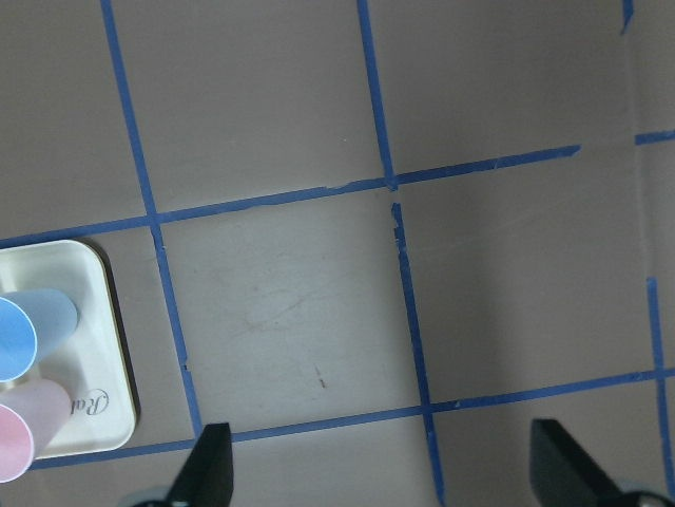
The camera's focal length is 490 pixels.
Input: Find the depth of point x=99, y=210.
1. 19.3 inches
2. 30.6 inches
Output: 1
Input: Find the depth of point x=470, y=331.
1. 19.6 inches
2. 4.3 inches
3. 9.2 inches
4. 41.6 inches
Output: 1
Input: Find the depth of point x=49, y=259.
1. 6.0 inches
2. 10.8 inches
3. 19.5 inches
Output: 3
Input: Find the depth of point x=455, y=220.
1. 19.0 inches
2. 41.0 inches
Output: 1
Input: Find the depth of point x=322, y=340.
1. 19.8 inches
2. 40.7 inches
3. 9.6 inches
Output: 1
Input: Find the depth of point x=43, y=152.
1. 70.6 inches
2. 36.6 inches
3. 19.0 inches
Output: 3
